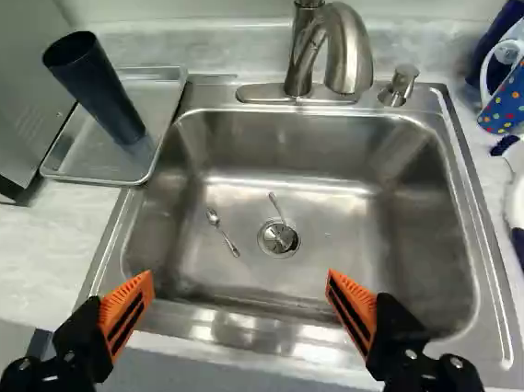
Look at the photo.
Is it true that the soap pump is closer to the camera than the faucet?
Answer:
no
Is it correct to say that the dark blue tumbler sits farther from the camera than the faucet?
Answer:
yes
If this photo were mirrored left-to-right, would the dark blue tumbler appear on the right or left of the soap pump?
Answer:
right
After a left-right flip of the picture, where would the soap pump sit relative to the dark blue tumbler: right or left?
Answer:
left
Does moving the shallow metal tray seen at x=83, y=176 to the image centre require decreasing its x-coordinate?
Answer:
no
